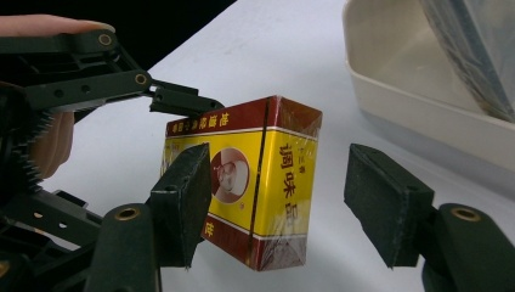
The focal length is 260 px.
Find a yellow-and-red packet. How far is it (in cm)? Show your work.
Position in the image: (260, 133)
Endpoints: (229, 252), (246, 102)
Size in the image = √((246 - 229)² + (252 - 102)²) = 151 px
Physical size ≈ 6.1 cm
Depth = focal length · physical size / size in the image = 260 · 6.1 / 151 = 10.5 cm
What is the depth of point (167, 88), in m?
0.134
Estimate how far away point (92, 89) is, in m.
0.117
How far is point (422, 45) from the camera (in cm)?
25.7
